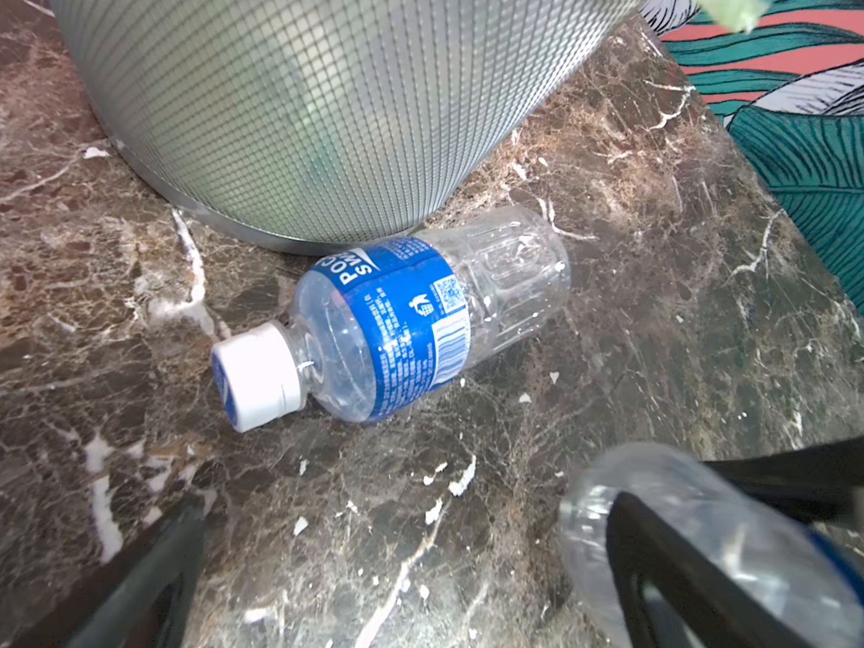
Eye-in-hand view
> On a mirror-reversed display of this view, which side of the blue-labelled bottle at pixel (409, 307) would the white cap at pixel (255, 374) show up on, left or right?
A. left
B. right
B
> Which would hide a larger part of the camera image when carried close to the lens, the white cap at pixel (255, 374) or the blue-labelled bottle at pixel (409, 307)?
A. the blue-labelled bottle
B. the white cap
A
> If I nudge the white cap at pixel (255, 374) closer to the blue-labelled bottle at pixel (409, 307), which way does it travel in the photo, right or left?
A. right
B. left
A
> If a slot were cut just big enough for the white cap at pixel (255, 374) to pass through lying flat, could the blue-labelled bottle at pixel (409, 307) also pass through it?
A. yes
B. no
B
